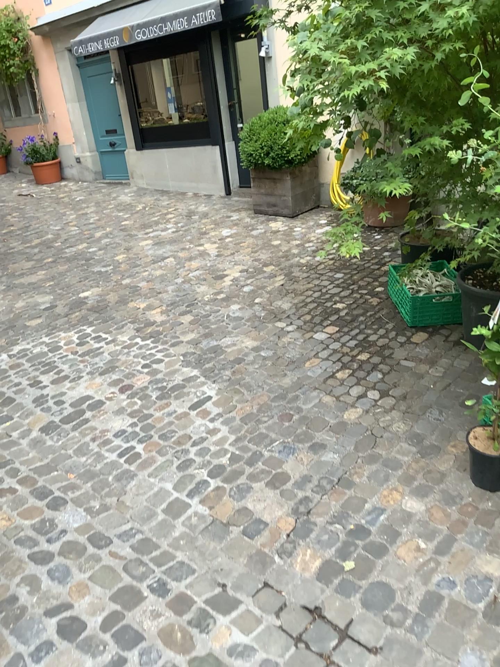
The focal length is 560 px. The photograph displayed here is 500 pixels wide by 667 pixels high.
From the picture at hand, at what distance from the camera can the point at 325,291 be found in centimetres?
422

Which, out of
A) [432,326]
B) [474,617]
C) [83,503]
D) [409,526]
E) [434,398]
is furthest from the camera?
[432,326]

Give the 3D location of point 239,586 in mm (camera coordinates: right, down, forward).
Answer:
(-31, 879, 1879)

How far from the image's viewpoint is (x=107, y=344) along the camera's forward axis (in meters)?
3.73

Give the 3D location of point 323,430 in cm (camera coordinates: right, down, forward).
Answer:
(35, 49, 264)

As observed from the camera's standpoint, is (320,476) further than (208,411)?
No

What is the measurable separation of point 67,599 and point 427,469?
1.47 metres

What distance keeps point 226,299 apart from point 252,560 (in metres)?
2.52

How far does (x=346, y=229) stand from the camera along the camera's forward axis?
7.00 ft

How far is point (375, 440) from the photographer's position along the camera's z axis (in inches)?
99.7

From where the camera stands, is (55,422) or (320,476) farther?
(55,422)

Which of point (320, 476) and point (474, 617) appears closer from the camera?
point (474, 617)

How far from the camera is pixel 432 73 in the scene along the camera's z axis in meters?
2.16

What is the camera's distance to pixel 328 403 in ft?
9.32

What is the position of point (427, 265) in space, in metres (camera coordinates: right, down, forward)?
(1.23, -0.42, 3.85)

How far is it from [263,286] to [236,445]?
2055 millimetres

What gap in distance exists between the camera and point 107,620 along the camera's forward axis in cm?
177

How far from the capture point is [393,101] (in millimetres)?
2359

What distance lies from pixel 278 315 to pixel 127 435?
154 centimetres

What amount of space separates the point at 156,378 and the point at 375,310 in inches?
62.7

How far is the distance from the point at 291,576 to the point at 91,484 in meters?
1.00

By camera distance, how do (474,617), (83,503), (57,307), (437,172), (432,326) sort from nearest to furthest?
1. (474,617)
2. (83,503)
3. (437,172)
4. (432,326)
5. (57,307)

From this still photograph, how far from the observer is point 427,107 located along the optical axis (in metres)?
2.35
